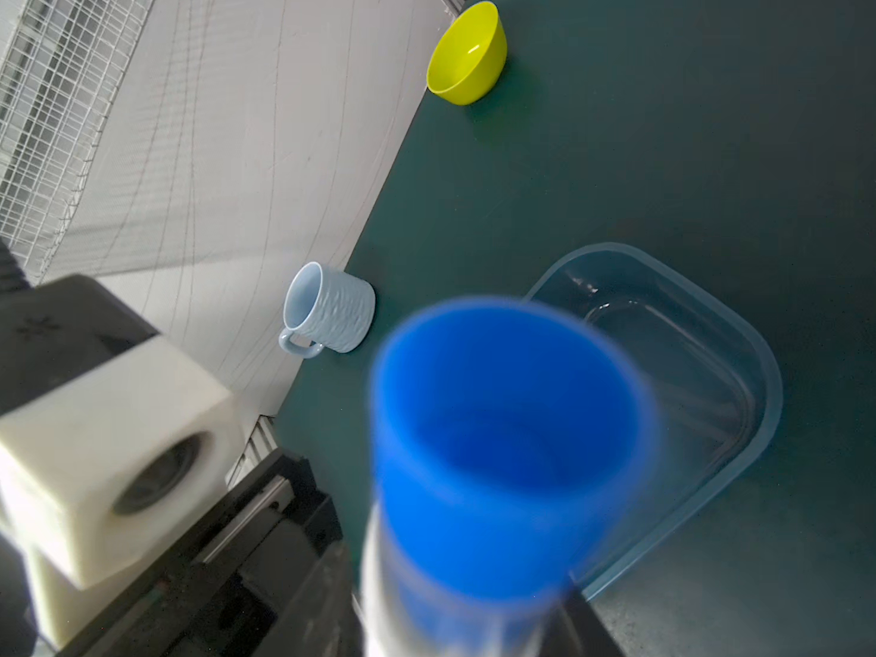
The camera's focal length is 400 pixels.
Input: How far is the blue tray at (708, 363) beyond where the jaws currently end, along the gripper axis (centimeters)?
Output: About 17.3 centimeters
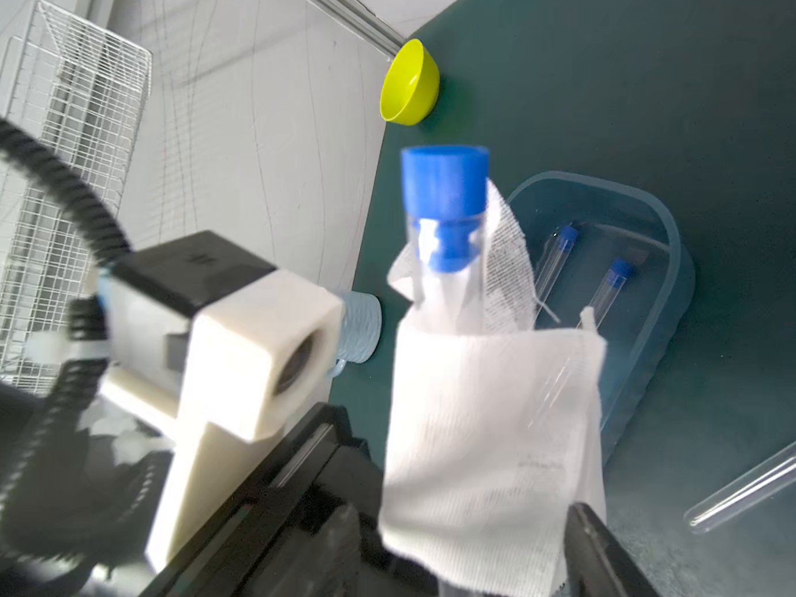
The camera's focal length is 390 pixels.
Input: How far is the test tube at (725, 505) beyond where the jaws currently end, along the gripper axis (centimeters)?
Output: About 10.1 centimeters
